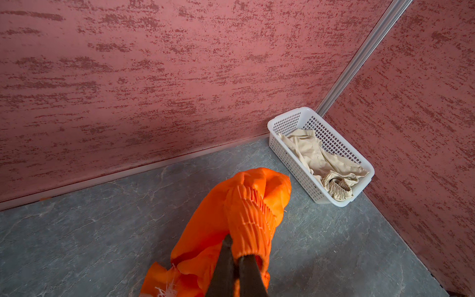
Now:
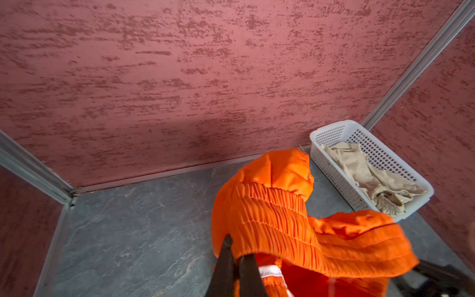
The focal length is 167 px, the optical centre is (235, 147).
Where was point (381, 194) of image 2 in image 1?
[333, 179]
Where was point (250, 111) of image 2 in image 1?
[200, 100]
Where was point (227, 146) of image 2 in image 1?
[178, 141]
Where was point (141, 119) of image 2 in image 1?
[40, 114]
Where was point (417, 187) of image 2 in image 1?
[362, 169]
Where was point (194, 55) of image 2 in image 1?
[105, 24]
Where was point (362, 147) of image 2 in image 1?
[316, 133]
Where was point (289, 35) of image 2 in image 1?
[234, 7]
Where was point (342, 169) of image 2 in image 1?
[298, 158]
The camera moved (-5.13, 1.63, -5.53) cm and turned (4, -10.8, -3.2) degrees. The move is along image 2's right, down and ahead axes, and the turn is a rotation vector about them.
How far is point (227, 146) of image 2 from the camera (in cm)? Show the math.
Same point in image 1: (178, 141)
Lens distortion: small
With the camera's turn undone = (178, 141) rotated by (-4, 10.8, 3.2) degrees = (211, 151)
Shift in x = 211 - 227 = -16 px
Pixels from centre = 211 - 235 = -24 px
Depth = (focal length × move right - pixels from centre × move ahead) / shift = (167 × (-5.13) - (-24) × (-5.53)) / (-16) = (-856.71 - 132.72) / (-16) = -989.43 / (-16) = 61.8 cm
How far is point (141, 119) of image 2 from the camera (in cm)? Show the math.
Same point in image 1: (40, 114)
Lens distortion: small
With the camera's turn undone = (40, 114) rotated by (-4, 10.8, 3.2) degrees = (105, 122)
Shift in x = 105 - 141 = -36 px
Pixels from centre = 105 - 235 = -130 px
Depth = (focal length × move right - pixels from centre × move ahead) / shift = (167 × (-5.13) - (-130) × (-5.53)) / (-36) = (-856.71 - 718.9) / (-36) = -1575.61 / (-36) = 43.8 cm
